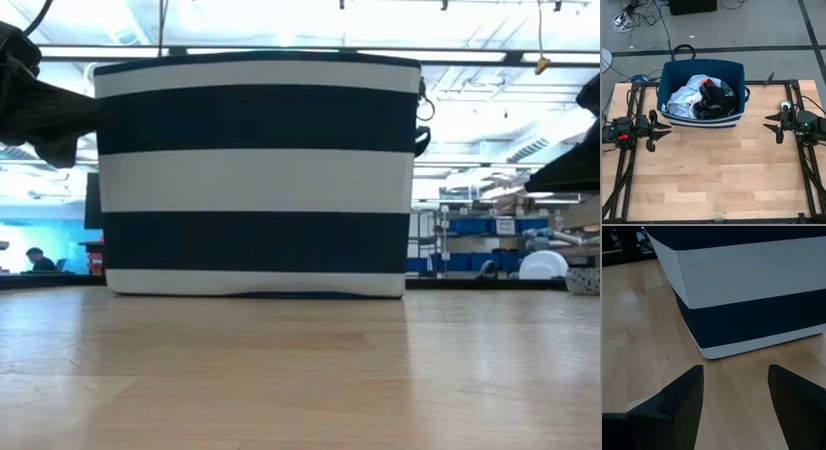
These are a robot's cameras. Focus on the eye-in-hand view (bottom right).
1. To aim at the bin at (765, 288), where should the TCP go, across and up or down?
right: 1.8 inches, up: 1.1 inches
2. How far does the hand need to go straight ahead to be even with the bin at (765, 288)?
5.7 inches
